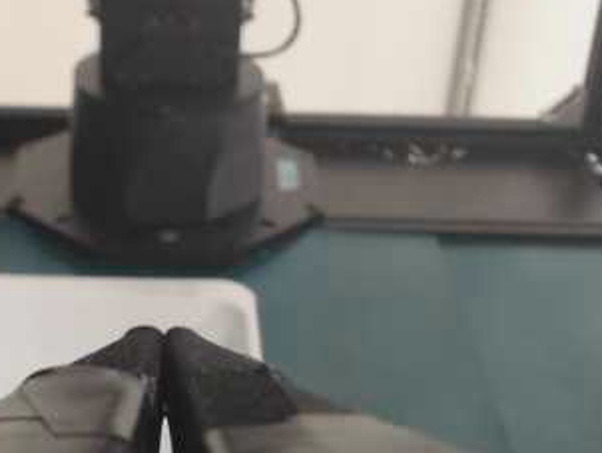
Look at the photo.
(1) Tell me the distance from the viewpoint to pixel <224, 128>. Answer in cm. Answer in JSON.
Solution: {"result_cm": 82.6}
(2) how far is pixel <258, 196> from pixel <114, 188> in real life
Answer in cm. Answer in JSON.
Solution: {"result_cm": 11.1}
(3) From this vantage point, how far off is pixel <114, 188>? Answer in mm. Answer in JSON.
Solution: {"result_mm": 838}
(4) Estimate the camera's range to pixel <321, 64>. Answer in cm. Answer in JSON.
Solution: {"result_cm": 157.3}
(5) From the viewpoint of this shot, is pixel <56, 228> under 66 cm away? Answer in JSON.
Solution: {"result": false}
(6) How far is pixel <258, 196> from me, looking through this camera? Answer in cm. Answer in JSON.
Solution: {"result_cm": 89.8}
